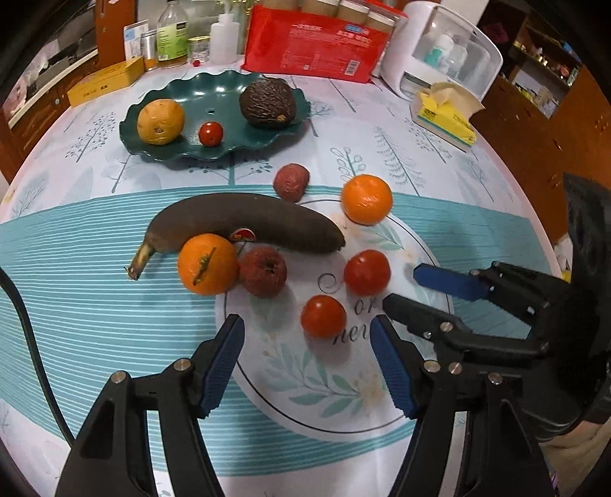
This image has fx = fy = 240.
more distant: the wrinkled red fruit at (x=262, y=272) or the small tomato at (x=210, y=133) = the small tomato
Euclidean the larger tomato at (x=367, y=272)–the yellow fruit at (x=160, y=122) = 22.9 cm
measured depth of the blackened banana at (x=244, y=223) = 15.0 cm
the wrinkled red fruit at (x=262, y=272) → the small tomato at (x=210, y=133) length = 15.5 cm
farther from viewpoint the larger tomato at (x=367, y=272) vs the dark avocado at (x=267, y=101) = the dark avocado
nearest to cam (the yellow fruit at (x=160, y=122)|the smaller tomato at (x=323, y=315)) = the smaller tomato
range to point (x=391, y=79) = 39.9 cm
